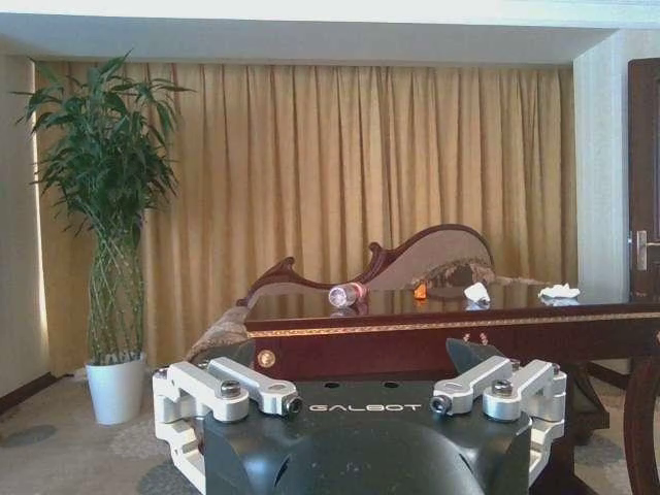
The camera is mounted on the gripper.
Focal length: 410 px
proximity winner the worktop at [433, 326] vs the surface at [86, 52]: worktop at [433, 326]
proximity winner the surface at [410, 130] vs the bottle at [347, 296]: bottle at [347, 296]
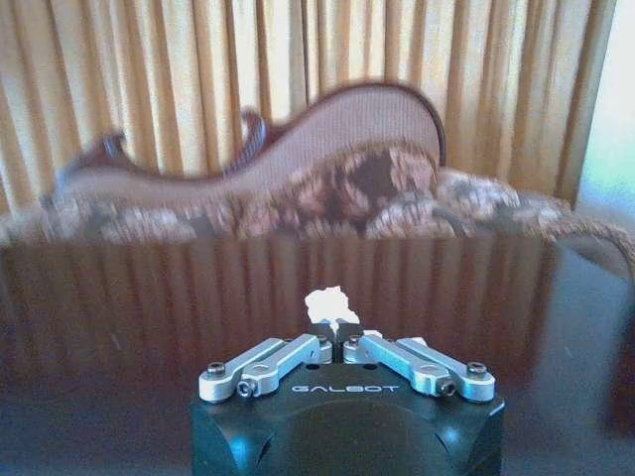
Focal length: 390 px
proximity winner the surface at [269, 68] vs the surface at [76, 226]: surface at [76, 226]
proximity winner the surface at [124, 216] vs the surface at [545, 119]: surface at [124, 216]
